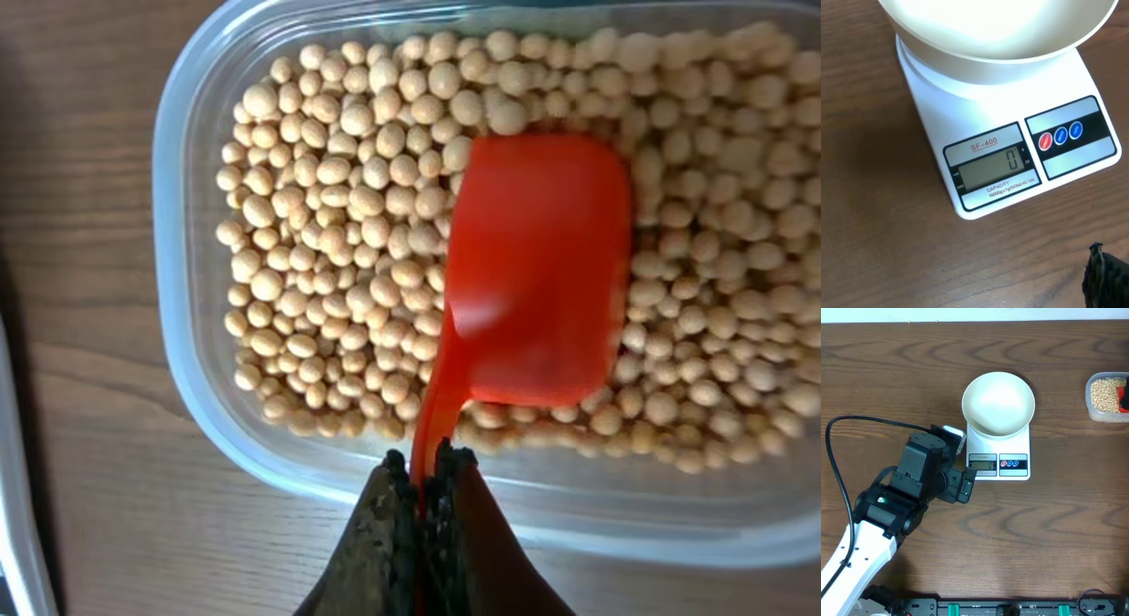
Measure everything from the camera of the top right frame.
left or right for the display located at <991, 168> right
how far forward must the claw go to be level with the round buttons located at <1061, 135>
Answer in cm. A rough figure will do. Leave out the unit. 16
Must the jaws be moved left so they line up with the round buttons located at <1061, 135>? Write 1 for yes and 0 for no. 0
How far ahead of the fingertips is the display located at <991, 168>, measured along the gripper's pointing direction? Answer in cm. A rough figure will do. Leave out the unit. 14
